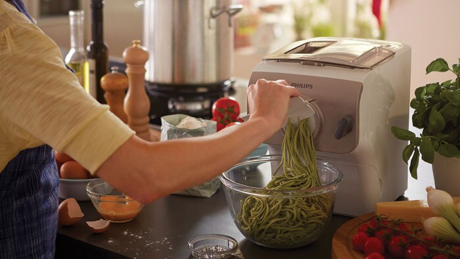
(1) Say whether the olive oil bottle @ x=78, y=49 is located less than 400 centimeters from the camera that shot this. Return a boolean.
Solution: True
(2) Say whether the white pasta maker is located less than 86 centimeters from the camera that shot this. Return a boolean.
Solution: False
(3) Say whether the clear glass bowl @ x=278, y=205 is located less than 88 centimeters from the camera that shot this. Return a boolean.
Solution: False
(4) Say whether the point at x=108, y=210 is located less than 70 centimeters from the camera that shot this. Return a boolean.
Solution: False
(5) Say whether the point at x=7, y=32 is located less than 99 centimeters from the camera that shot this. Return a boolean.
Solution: False
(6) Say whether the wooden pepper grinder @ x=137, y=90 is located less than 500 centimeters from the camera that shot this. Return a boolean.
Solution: True
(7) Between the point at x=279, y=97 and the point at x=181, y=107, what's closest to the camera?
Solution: The point at x=279, y=97.
